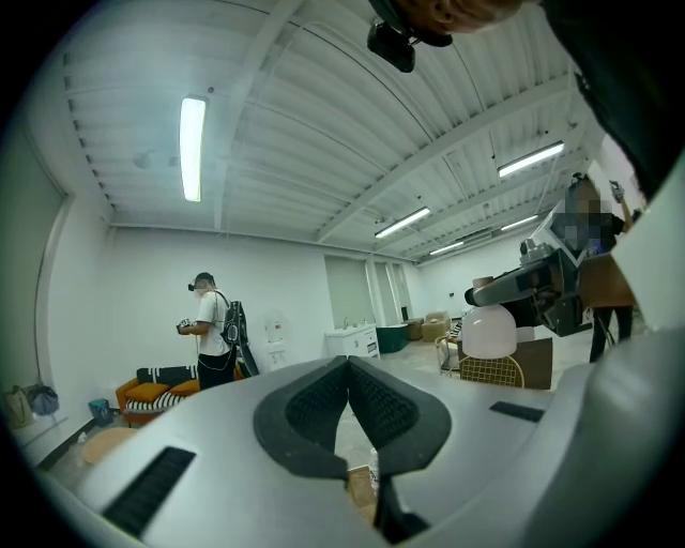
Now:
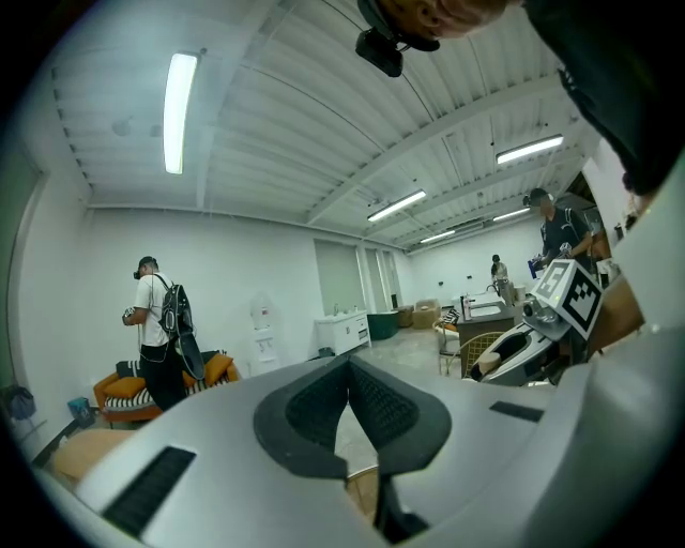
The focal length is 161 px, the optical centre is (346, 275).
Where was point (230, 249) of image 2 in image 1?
[246, 267]
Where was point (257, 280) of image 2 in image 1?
[271, 296]
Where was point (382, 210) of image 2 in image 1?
[389, 227]
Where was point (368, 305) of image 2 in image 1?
[378, 318]
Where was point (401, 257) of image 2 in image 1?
[411, 269]
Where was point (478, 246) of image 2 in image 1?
[488, 256]
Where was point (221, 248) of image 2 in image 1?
[237, 266]
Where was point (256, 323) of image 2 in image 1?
[270, 337]
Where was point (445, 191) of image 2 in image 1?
[450, 204]
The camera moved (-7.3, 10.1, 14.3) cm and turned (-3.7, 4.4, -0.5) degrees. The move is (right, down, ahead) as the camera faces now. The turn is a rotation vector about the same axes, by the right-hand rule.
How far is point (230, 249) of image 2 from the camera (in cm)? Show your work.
Same point in image 1: (246, 267)
Lens distortion: too large to triangulate
Depth by eye ≈ 228.5 cm
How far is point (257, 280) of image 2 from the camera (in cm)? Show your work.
Same point in image 1: (271, 296)
Lens distortion: small
With the camera's turn undone = (271, 296) rotated by (3.7, -4.4, 0.5) degrees = (256, 285)
Shift in y = 285 - 280 = 5 px, too small to triangulate
Depth by eye ≈ 250.5 cm
